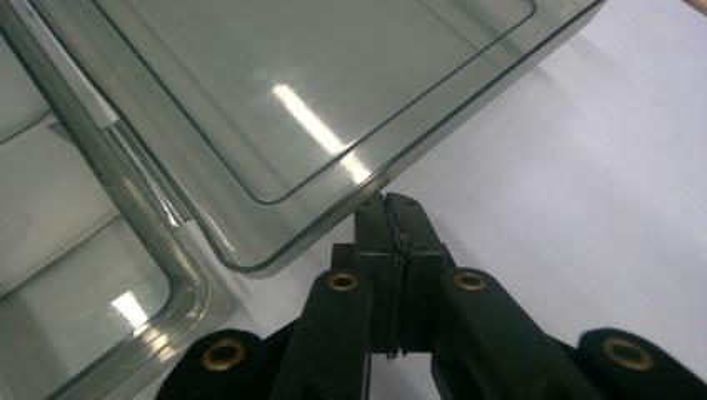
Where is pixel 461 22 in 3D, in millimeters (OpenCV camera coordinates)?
(42, -68, 138)

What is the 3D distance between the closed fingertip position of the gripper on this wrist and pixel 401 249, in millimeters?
33

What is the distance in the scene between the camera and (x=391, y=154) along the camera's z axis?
11.7 centimetres

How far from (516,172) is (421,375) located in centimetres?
7.0

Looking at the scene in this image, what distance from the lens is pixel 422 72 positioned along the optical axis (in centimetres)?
13.0

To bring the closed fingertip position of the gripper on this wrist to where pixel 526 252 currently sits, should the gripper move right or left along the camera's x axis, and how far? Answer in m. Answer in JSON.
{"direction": "right", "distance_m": 0.043}

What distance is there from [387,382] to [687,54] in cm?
16.1

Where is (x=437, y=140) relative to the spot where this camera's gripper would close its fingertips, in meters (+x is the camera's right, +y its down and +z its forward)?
(0.020, -0.028, 0.009)

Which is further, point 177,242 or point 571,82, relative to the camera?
point 571,82

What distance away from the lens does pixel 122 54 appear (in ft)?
0.387

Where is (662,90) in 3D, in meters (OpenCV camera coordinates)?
(0.111, -0.040, 0.129)

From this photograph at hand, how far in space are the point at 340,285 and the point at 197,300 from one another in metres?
0.042

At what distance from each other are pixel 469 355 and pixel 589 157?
0.093 metres

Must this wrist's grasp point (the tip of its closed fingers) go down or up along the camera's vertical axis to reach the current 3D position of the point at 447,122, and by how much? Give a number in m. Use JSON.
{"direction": "up", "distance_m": 0.035}

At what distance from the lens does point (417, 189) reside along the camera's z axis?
0.114 metres

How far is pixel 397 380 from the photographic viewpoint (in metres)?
0.082

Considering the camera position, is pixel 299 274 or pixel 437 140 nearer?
pixel 299 274

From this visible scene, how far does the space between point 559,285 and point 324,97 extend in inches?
3.74

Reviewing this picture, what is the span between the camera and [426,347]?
80 millimetres

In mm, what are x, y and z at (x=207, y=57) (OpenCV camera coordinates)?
(-52, -52, 131)

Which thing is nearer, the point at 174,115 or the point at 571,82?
the point at 174,115

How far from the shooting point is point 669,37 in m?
0.138

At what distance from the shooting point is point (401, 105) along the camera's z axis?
0.125m

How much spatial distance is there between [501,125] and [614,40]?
0.062 meters

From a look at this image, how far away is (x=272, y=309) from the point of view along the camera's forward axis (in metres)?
0.105
